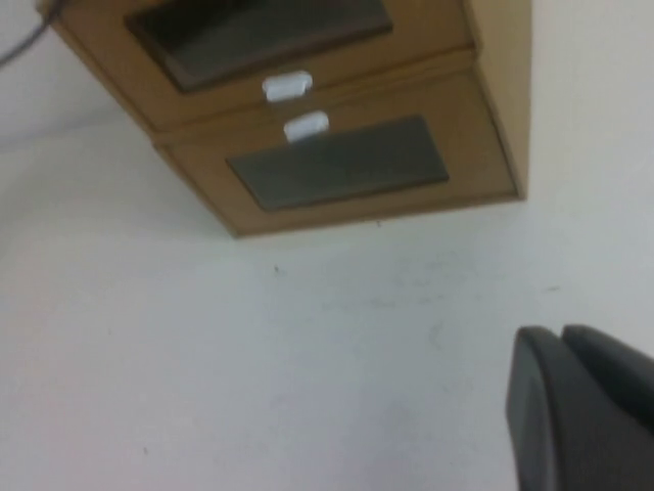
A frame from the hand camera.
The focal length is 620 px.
farther one between point column 599, row 454 and point column 512, row 318	Point column 512, row 318.
range offset point column 62, row 59 behind point column 357, row 382	0.391 m.
point column 512, row 318 ↔ point column 499, row 214 distance	0.103 m.
point column 514, row 319 compared to point column 499, row 214, nearer	Point column 514, row 319.
point column 435, row 362 distance from viewpoint	0.444 m.
line length point column 435, row 362 to point column 599, row 454	0.385 m.
real distance point column 514, row 319 to point column 357, row 382	0.122 m.
